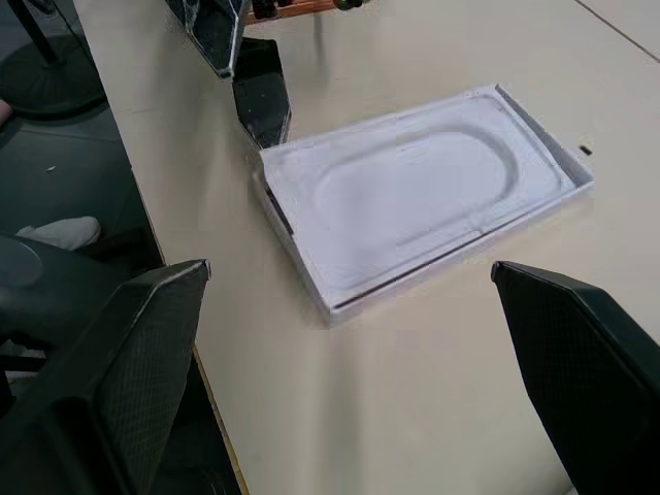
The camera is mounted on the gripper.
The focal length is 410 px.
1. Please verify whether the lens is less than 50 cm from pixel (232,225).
yep
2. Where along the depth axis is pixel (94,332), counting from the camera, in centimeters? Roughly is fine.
It's roughly 6 cm from the lens.
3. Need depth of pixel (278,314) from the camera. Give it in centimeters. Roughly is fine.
21 cm from the camera.
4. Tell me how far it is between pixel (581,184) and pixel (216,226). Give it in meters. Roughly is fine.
Around 0.23 m, point to point.
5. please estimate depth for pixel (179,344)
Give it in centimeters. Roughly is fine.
Roughly 8 cm.
